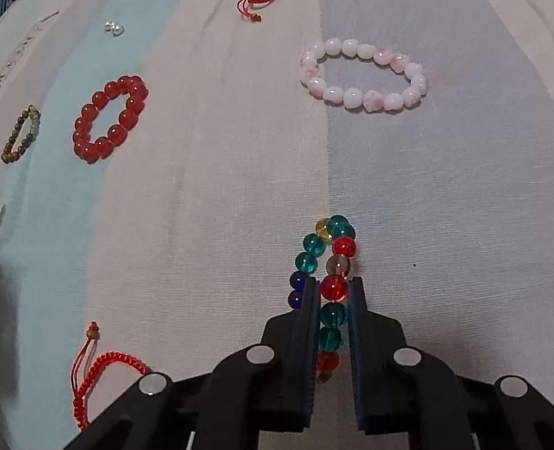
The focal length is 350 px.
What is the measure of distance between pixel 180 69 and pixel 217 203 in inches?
5.12

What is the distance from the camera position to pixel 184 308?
170 mm

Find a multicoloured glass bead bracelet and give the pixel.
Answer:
[331, 254]

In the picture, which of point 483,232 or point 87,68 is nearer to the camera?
point 483,232

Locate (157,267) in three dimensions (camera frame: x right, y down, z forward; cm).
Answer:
(-6.6, 2.3, 18.2)

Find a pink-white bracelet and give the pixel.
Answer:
(364,83)

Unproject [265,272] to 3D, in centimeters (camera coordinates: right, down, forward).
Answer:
(-0.6, 2.3, 16.7)

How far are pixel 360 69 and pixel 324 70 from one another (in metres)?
0.023

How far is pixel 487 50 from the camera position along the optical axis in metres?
0.186

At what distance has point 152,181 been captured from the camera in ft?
0.674

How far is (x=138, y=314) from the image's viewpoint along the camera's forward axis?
6.88 inches

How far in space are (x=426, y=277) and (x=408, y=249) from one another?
0.016 meters

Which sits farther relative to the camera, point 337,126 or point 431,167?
point 337,126

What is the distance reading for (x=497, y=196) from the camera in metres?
0.150

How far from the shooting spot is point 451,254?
14.7 centimetres

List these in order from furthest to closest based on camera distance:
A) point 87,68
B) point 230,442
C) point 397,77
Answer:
point 87,68 → point 397,77 → point 230,442

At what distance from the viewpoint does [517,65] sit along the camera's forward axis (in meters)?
0.175

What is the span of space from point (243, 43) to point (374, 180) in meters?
0.155

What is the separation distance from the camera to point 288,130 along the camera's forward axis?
0.194 m
